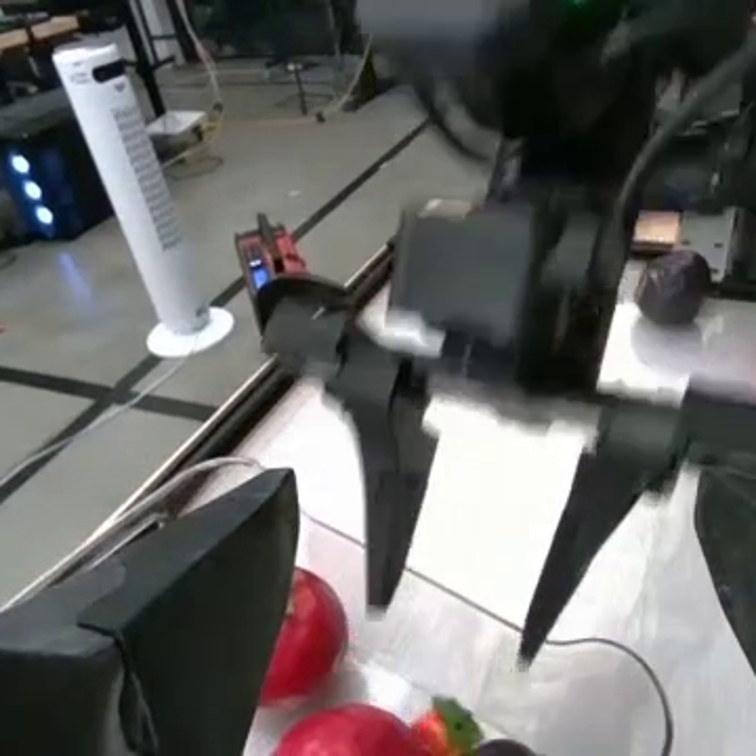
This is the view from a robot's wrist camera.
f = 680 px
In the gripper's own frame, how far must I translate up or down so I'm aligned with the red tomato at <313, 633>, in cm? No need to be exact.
Down 17 centimeters
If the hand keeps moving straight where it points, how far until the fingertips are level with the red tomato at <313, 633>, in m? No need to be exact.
0.17 meters
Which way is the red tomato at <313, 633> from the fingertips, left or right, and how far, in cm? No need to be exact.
Left 7 centimeters
